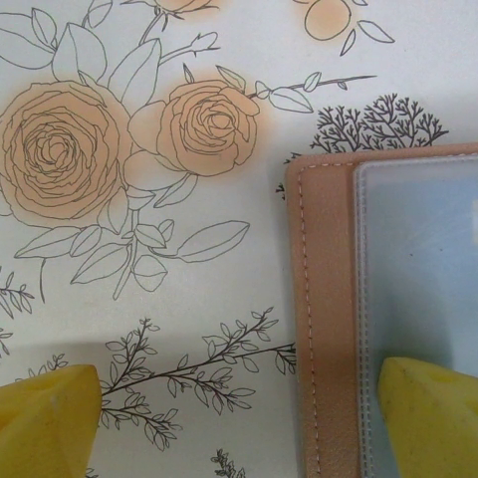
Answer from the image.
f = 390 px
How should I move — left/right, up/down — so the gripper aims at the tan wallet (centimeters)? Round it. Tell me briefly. It needs 2 cm to the right and 4 cm up.
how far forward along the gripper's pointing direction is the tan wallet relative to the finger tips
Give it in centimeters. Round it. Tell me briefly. Roughly 2 cm ahead of the tips.
